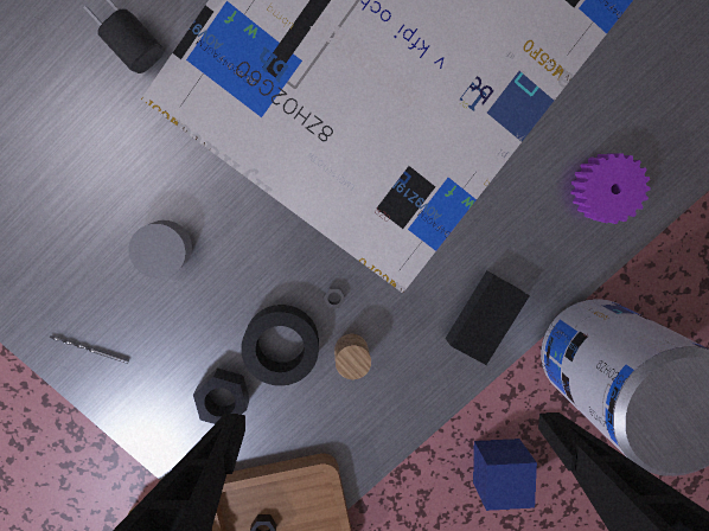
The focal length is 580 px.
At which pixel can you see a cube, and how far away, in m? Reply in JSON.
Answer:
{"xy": [504, 474], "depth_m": 0.390}

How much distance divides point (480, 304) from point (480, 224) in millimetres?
54

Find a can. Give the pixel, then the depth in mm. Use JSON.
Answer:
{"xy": [642, 385], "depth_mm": 300}

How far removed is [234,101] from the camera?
1.198 ft

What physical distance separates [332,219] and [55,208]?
7.01 inches

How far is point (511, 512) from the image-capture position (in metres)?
0.435

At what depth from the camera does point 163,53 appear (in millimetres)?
354

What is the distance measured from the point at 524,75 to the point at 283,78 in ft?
0.507

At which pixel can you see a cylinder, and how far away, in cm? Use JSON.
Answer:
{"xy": [352, 357], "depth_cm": 37.7}

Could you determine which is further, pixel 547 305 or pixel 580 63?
pixel 547 305

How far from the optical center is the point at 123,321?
388 mm

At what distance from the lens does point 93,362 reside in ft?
1.285

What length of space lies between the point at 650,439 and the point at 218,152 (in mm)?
301

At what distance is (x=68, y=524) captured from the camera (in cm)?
41.4

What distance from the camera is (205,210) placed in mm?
377

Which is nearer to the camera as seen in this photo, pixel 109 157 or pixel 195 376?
pixel 109 157

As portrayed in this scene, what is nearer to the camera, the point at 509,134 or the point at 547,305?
the point at 509,134

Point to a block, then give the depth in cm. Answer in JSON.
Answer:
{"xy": [486, 318], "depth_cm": 38.6}

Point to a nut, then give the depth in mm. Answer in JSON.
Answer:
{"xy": [333, 304], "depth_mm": 390}

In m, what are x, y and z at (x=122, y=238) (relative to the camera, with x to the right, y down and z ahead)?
(-0.151, -0.017, 0.377)

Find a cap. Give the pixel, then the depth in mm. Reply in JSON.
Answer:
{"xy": [160, 249], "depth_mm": 360}

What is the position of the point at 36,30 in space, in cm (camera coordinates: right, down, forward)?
(-19.3, -14.3, 35.0)

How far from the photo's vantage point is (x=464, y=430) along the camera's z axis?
1.376ft
